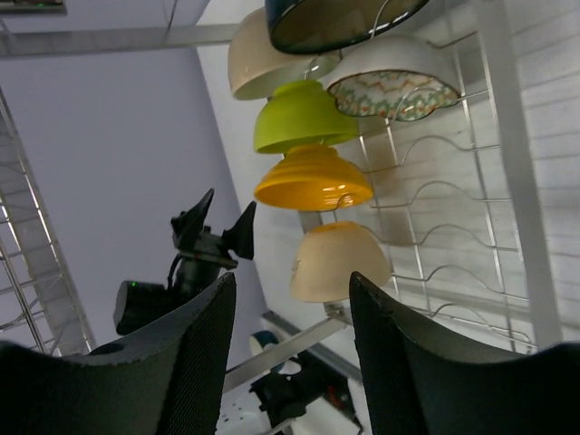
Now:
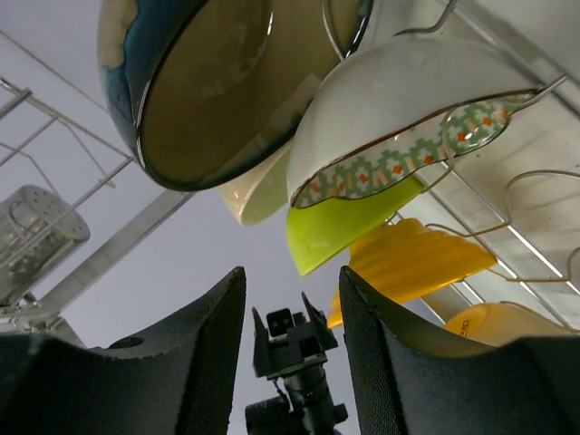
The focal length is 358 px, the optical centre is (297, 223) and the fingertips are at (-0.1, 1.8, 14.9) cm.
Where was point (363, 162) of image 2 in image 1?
[354, 92]
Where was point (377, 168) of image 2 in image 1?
[355, 101]
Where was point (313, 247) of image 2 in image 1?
[274, 132]
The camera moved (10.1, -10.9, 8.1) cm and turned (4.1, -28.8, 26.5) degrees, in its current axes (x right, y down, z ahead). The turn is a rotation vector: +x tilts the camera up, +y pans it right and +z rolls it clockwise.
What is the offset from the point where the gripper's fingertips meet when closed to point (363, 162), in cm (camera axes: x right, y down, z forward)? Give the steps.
Match in image 1: (354, 92)
Lens distortion: small
Corrected for the turn = (354, 92) rotated by (-4.1, 28.8, -26.5) degrees = (484, 40)
Parallax in y = 40 − 162 = -122 px
Pixels from centre = 40 − 223 = -183 px
Depth = (focal length × move down − pixels from centre × move ahead) / parallax = (358 × (-10.9) − (-183) × 8.1) / (-122) = (-3902.2 − (-1482.3)) / (-122) = -2419.9 / (-122) = 19.8 cm
Right of the camera = (x − centre x) × depth / focal length = (363 − 297) × 19.8 / 358 = 3.7 cm
Down from the camera = (y − centre y) × depth / focal length = (162 − 223) × 19.8 / 358 = -3.4 cm
From the fingertips = (right, down, depth) − fingertips = (3.7, -3.4, 19.8) − (-0.1, 1.8, 14.9) = (3.8, -5.2, 4.9) cm
If I closed now, would that point be between the fingertips? no
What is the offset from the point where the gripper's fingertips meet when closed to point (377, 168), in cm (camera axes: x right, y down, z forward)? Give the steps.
Match in image 1: (355, 101)
Lens distortion: small
Corrected for the turn = (355, 101) rotated by (-4.1, 28.8, -26.5) degrees = (490, 48)
Parallax in y = 48 − 168 = -120 px
Pixels from centre = 48 − 223 = -175 px
Depth = (focal length × move down − pixels from centre × move ahead) / parallax = (358 × (-10.9) − (-175) × 8.1) / (-120) = (-3902.2 − (-1417.5)) / (-120) = -2484.7 / (-120) = 20.7 cm
Right of the camera = (x − centre x) × depth / focal length = (377 − 297) × 20.7 / 358 = 4.6 cm
Down from the camera = (y − centre y) × depth / focal length = (168 − 223) × 20.7 / 358 = -3.2 cm
From the fingertips = (right, down, depth) − fingertips = (4.6, -3.2, 20.7) − (-0.1, 1.8, 14.9) = (4.7, -5.0, 5.8) cm
If I closed now, would that point be between the fingertips? no
